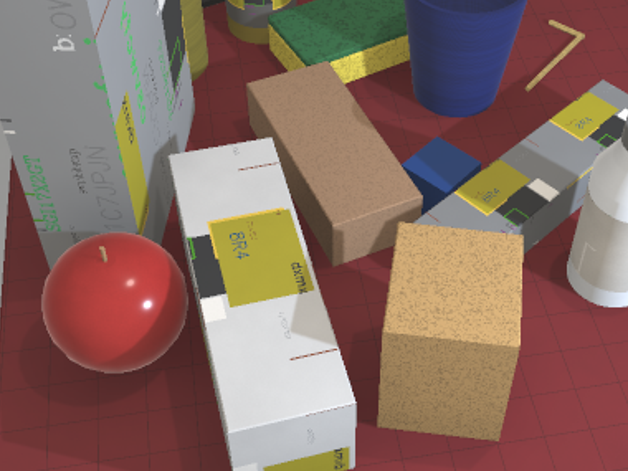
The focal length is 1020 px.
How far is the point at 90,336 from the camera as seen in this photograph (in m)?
0.54

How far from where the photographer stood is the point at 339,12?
29.89 inches

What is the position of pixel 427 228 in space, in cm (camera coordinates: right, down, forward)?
(6.0, -0.3, 53.6)

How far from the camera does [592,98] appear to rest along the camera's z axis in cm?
68.2

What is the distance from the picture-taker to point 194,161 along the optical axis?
60.8 cm

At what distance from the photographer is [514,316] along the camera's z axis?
0.50 metres

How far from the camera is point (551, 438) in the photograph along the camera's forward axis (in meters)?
0.55

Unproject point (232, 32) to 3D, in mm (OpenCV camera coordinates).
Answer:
(-63, -158, 794)

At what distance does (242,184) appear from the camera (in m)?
0.59

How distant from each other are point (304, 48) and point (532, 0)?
0.21 m

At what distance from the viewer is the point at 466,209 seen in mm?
617

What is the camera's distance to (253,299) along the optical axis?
0.54 meters

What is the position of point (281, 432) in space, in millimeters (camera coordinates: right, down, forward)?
(-16, 96, 499)
